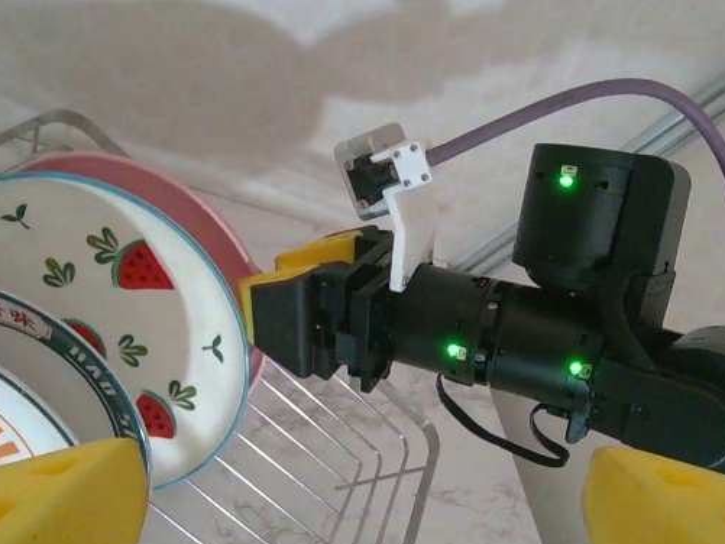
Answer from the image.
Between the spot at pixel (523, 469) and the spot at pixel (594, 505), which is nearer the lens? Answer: The spot at pixel (594, 505)
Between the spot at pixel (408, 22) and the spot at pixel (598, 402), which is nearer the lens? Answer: The spot at pixel (598, 402)
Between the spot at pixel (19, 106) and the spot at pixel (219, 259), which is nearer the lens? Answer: The spot at pixel (219, 259)
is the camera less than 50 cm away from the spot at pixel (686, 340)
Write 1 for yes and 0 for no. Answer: 1
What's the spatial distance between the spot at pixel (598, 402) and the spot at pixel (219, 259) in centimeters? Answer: 20.2 cm
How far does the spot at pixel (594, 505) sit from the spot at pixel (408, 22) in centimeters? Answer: 47.7 cm
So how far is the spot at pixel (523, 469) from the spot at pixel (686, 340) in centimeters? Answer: 57.8 cm
